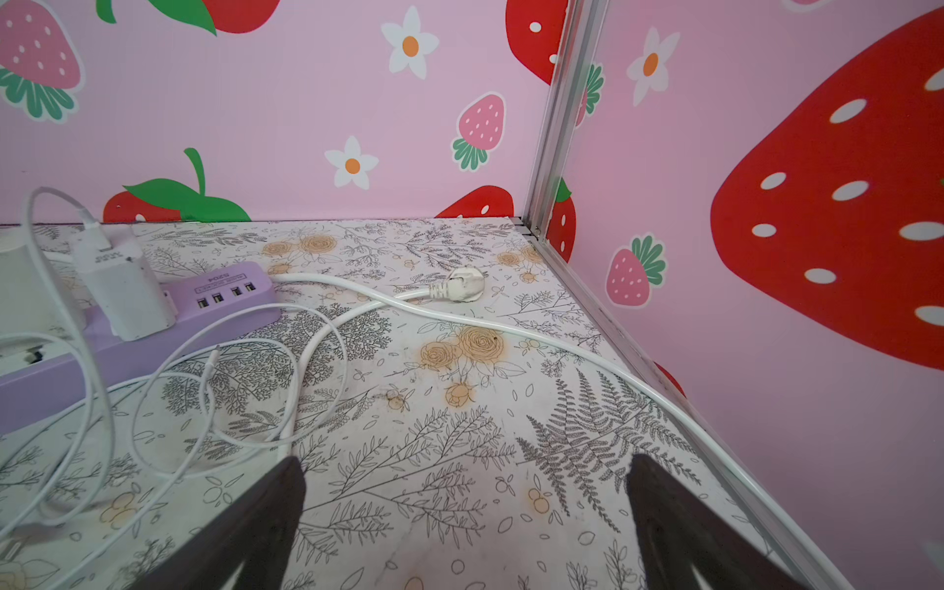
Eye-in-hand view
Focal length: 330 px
Prompt: Sideways direction to move the gripper toward the purple power strip? Format: JSON
Response: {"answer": "left"}

Prompt: So in this shot, is the white plug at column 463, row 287 right or left of the purple power strip? Format: JSON
Response: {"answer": "right"}

